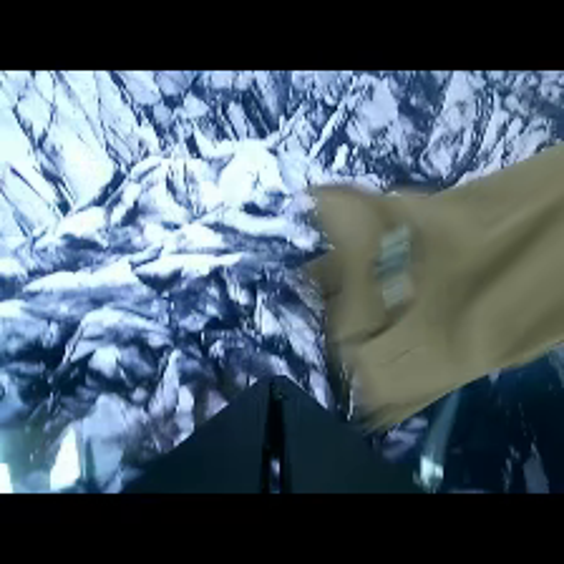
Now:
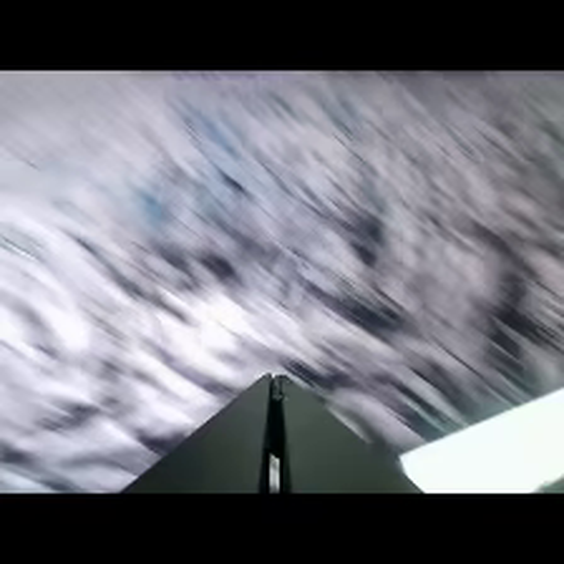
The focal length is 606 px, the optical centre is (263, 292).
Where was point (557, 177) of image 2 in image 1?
out of view
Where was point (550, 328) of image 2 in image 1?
out of view
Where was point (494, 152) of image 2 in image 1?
out of view
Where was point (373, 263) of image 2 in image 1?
[419, 125]
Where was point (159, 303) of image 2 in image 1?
[187, 146]
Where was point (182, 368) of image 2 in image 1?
[208, 221]
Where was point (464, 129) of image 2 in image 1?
out of view
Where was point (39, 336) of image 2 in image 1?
[54, 170]
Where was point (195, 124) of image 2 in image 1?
out of view
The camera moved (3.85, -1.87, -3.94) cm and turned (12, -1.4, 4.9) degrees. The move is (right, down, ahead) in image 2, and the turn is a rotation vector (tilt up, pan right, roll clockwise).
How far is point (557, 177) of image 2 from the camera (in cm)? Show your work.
Same point in image 1: out of view, so can't triangulate
Depth ~ 76.1 cm
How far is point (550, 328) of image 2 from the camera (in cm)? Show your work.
Same point in image 1: out of view, so can't triangulate
Depth ~ 67.7 cm
